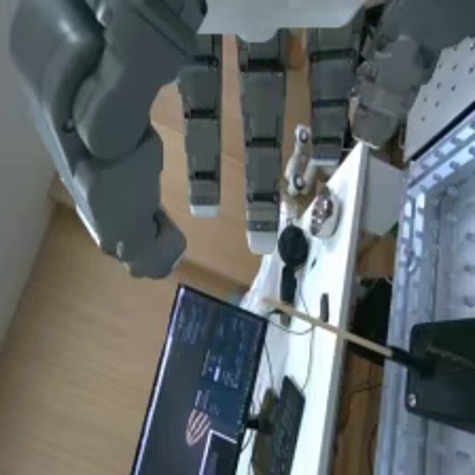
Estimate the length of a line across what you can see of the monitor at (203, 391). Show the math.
Actual size ~ 32.2 cm
Edges: (155, 379), (249, 403)
Apparent size = sqrt((249 - 155)**2 + (403 - 379)**2) = 97 px
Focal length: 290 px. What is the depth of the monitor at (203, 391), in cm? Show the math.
Distance = focal length * actual size / apparent size = 290 * 32.2 / 97 = 96.3 cm
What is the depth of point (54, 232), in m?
2.64
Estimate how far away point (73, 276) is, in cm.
258.9
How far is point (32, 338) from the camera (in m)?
2.45
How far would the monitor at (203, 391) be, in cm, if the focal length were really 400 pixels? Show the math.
Distance = focal length * actual size / apparent size = 400 * 32.2 / 97 = 132.8 cm
